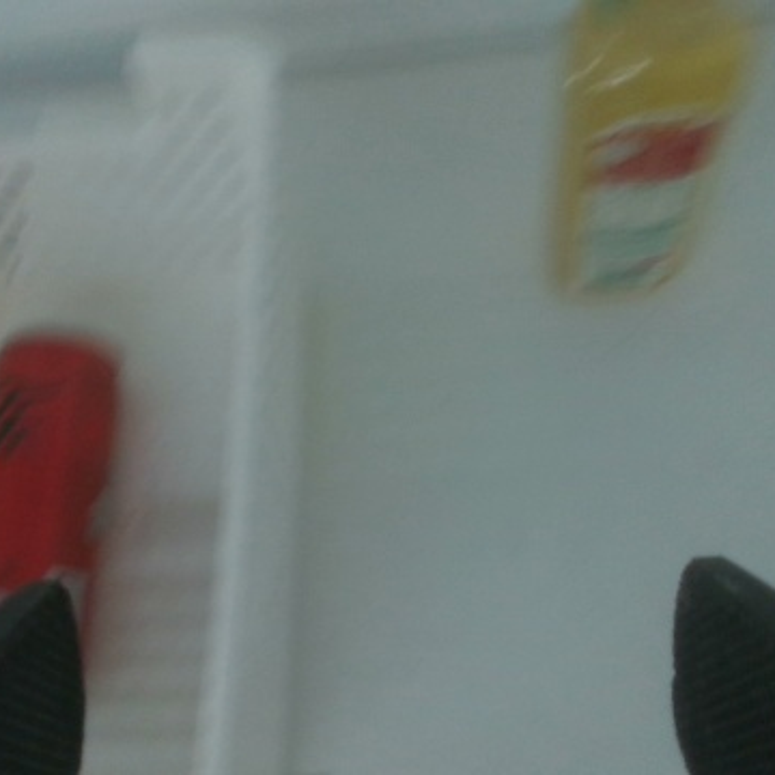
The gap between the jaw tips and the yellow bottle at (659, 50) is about 25 cm.
